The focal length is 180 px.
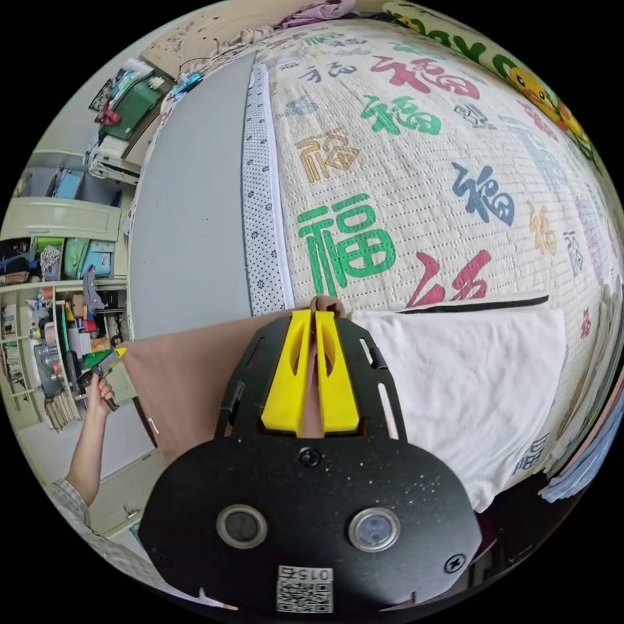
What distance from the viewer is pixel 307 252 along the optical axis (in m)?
0.264

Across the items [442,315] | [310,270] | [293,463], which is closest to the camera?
[293,463]

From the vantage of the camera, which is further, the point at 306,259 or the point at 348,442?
the point at 306,259

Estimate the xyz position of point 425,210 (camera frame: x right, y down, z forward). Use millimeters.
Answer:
(154, -144, 190)

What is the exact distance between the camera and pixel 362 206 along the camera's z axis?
22.4 centimetres

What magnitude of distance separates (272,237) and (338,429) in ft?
0.930

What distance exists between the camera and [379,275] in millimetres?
230

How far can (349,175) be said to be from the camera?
0.223 meters

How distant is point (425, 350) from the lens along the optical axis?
0.180 m

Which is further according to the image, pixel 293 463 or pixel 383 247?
pixel 383 247

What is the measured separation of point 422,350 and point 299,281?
0.195 m

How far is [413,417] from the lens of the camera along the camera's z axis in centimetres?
18.7

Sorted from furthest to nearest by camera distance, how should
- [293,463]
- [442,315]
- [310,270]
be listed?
[310,270] → [442,315] → [293,463]

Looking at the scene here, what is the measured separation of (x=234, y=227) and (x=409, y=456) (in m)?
0.359

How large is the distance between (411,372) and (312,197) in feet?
0.929

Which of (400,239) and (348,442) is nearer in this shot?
(348,442)

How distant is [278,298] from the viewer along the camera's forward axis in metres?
0.278

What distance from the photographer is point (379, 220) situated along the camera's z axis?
21.8cm

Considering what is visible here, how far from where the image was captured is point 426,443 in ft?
0.601

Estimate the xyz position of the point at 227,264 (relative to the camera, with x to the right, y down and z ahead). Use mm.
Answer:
(-149, -95, 292)

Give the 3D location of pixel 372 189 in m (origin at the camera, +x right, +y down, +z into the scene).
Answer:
(0.088, -0.185, 0.214)

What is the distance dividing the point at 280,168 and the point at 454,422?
483 millimetres

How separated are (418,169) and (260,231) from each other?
266 millimetres
